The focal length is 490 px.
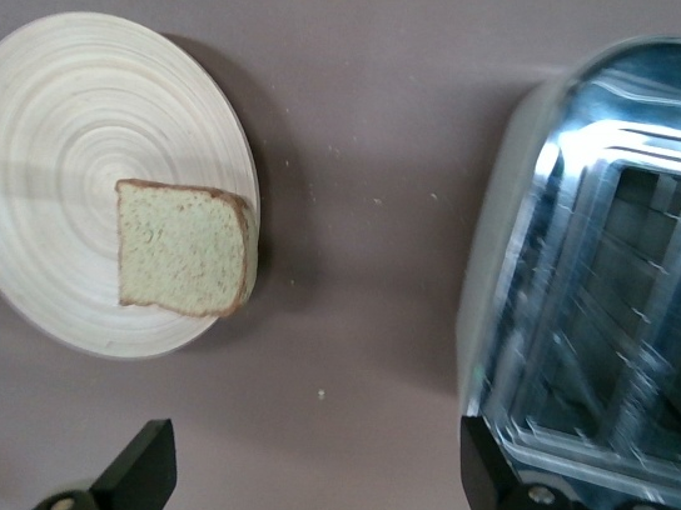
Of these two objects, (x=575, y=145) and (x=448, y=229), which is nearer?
(x=575, y=145)

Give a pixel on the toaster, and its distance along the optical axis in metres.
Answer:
(621, 298), 0.238 metres

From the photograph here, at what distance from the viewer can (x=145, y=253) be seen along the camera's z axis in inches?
17.40

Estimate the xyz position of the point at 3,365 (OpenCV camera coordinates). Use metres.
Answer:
(-0.381, 0.125, 0.550)

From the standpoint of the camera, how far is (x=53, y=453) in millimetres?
564

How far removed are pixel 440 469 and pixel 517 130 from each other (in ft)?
1.051

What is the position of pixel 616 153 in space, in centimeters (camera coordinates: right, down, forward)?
(11.9, -4.4, 20.5)

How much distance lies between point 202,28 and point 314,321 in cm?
27.9

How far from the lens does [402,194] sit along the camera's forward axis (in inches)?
16.14

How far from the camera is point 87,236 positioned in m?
0.476

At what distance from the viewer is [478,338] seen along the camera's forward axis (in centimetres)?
24.9

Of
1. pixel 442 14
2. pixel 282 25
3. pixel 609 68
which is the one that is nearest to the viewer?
pixel 609 68

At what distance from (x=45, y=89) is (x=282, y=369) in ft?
1.101

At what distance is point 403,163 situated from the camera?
404 millimetres

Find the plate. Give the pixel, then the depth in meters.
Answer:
(45, 121), 0.448 meters

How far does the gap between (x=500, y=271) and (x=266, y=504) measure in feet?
1.348

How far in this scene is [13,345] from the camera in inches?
21.30

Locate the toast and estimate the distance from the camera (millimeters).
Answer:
(183, 249), 429 millimeters

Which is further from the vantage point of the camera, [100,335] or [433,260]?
[100,335]

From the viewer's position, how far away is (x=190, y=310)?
0.431 m
